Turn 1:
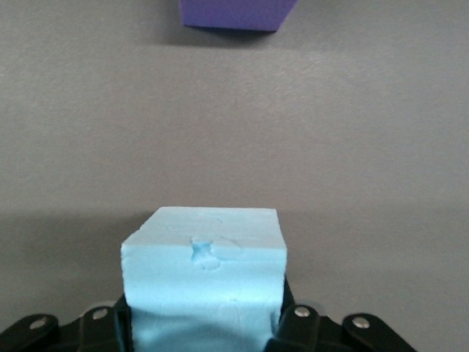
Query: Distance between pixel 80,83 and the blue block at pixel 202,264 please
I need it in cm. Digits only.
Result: 14.9
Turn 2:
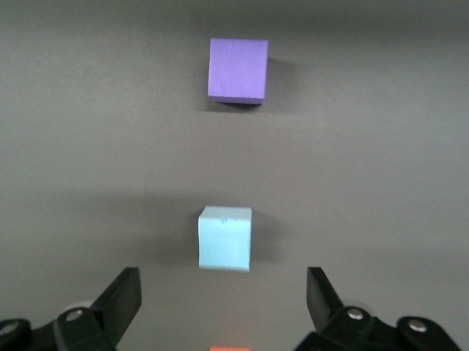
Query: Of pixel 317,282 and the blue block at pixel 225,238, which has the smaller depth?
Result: pixel 317,282
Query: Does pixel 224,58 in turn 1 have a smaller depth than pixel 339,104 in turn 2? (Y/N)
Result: Y.
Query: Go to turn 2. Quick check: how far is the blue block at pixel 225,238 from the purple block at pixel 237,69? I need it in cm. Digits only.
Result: 18.6
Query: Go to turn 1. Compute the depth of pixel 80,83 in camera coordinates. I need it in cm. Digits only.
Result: 19.4
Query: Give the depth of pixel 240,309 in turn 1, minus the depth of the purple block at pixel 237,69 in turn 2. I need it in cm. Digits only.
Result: -19.0
